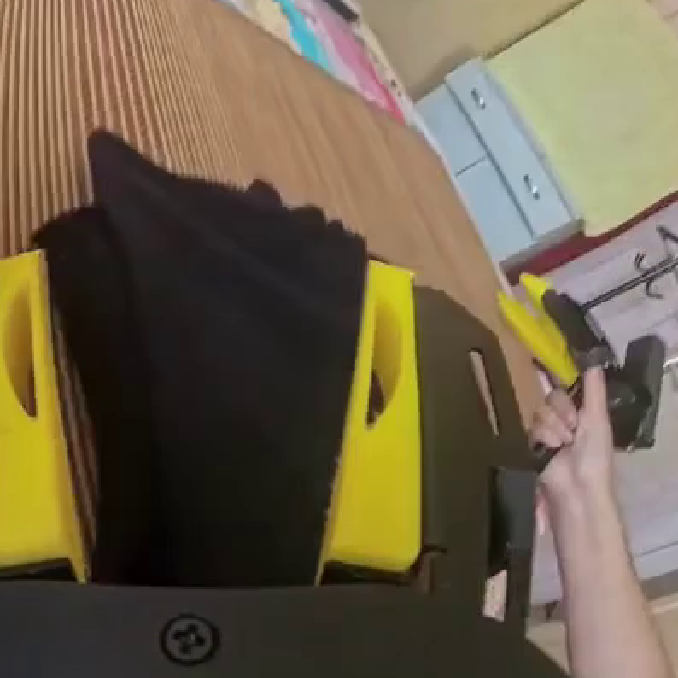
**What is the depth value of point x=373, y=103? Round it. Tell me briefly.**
About 1.0 meters from the camera.

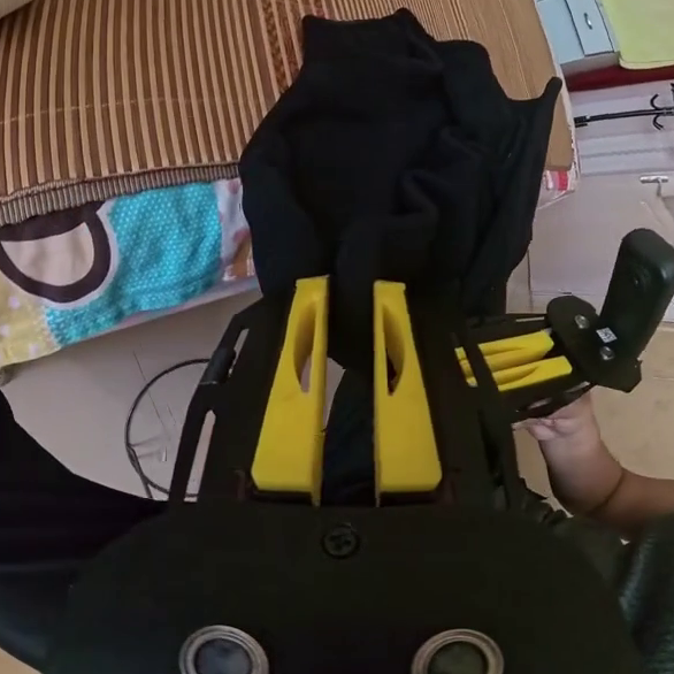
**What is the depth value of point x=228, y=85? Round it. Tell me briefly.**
About 0.2 meters from the camera.

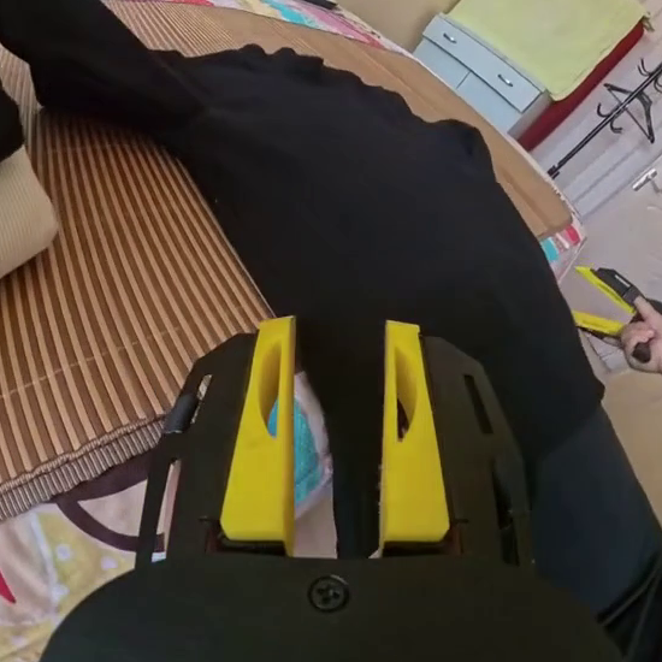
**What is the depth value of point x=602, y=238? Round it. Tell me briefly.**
About 1.9 meters from the camera.

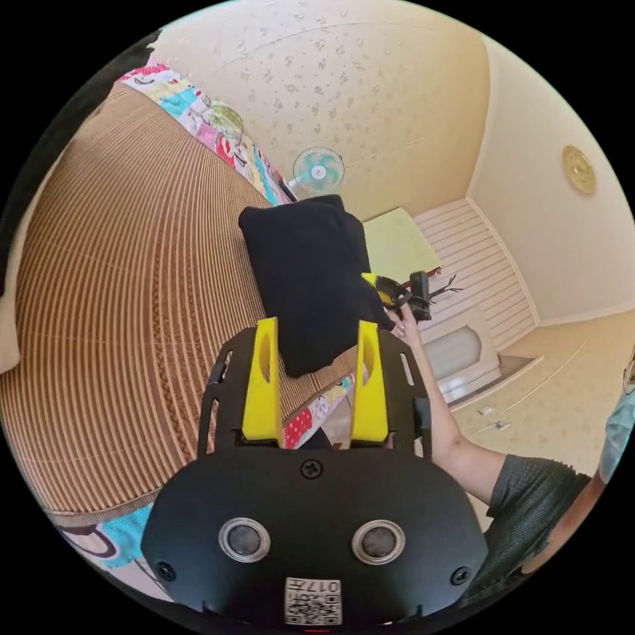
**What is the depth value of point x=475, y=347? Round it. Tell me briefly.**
About 2.0 meters from the camera.

